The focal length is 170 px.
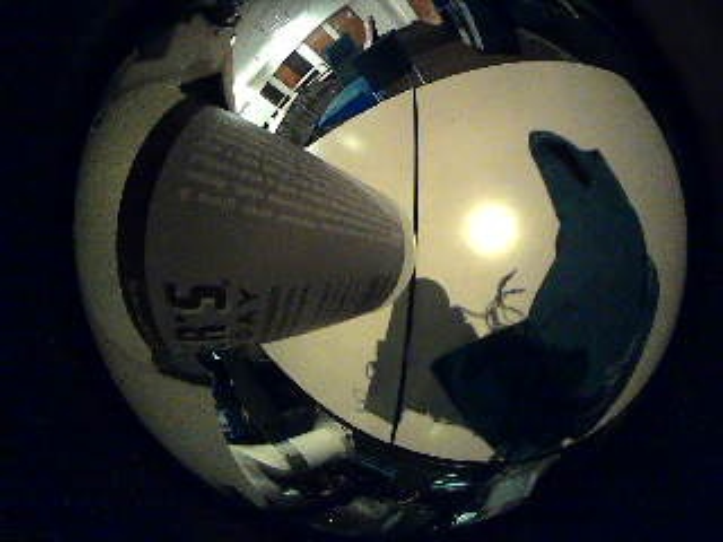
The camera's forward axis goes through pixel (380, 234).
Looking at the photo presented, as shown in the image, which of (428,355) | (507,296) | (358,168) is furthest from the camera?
(358,168)

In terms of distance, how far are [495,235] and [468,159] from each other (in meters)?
0.14

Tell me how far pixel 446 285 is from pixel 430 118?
1.179 ft

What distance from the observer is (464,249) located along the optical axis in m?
0.22

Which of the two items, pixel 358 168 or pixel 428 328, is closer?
pixel 428 328

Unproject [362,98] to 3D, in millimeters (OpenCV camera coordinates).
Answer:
(-206, -1258, 1360)

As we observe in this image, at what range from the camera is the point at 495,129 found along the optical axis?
24.7 cm

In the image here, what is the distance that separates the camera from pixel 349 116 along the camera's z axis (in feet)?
5.13

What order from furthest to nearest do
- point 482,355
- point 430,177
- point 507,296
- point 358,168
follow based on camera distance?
point 358,168 → point 430,177 → point 507,296 → point 482,355

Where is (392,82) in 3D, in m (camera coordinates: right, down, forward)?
(0.069, -1.277, 1.172)

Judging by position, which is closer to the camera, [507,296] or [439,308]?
[507,296]

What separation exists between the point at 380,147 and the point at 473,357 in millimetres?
442

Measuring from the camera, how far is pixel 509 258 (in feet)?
0.61

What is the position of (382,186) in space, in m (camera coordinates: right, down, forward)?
(-0.002, -0.089, 0.344)

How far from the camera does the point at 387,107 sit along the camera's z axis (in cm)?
44.9

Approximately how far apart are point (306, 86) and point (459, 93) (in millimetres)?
4746

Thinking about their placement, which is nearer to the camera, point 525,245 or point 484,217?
point 525,245

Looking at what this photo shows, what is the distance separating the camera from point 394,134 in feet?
1.25

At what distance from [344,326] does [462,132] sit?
0.44 m

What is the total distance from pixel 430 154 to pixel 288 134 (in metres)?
3.63

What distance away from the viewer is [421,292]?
9.32 inches

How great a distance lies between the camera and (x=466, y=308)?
0.640ft

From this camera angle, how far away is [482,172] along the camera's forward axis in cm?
24.1
